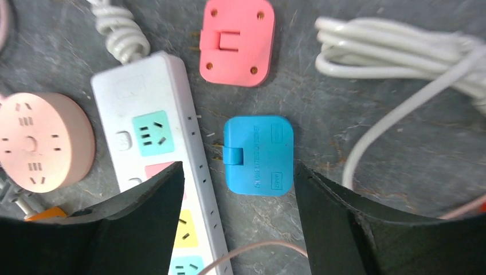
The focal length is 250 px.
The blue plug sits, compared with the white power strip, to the right in the photo.
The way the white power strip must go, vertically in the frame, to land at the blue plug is down.
